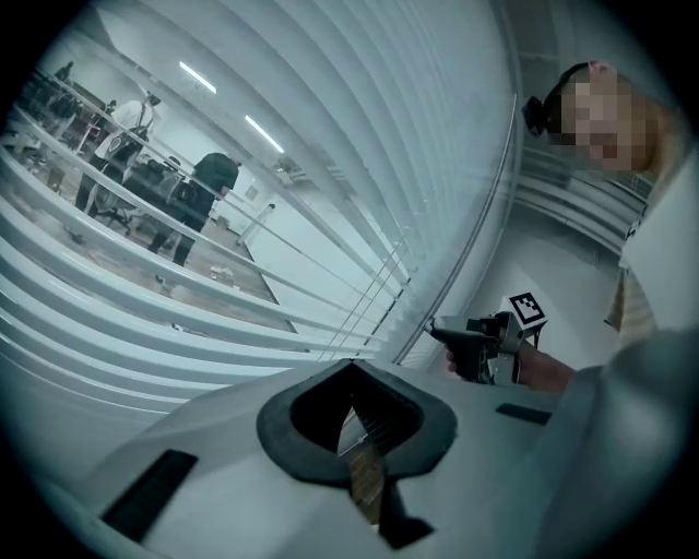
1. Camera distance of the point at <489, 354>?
7.6 inches
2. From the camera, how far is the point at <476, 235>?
11.7 inches
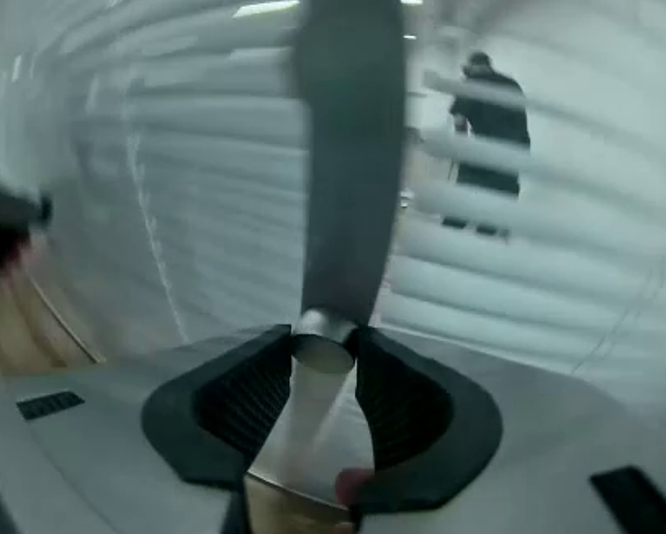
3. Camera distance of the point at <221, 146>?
4.5 inches
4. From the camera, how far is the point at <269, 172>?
4.6 inches
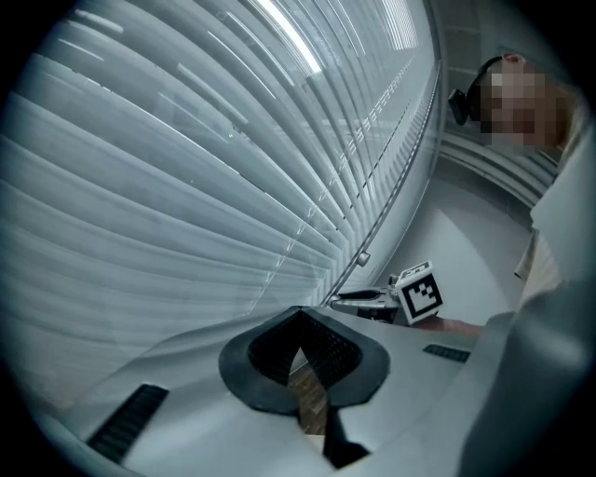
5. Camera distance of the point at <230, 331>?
6.3 inches
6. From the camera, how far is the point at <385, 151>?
8.7 inches
